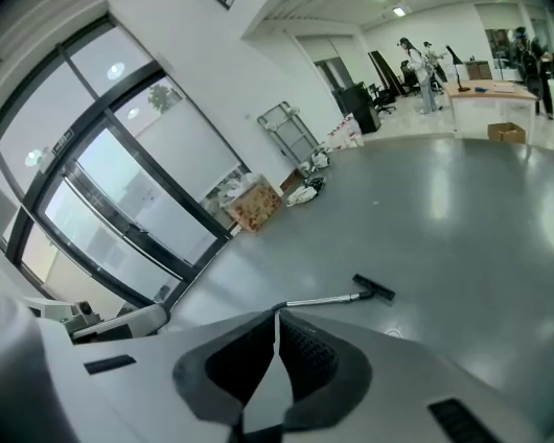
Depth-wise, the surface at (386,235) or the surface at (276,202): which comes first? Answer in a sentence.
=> It's the surface at (386,235).
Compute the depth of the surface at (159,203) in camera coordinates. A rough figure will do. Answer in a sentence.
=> I'd say 1.7 meters.
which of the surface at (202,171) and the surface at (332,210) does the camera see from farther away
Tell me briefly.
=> Farther: the surface at (202,171)
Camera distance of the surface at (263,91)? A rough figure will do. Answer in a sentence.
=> Its depth is about 2.0 meters.
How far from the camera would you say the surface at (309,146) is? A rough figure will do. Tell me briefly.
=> 2.3 meters or so.
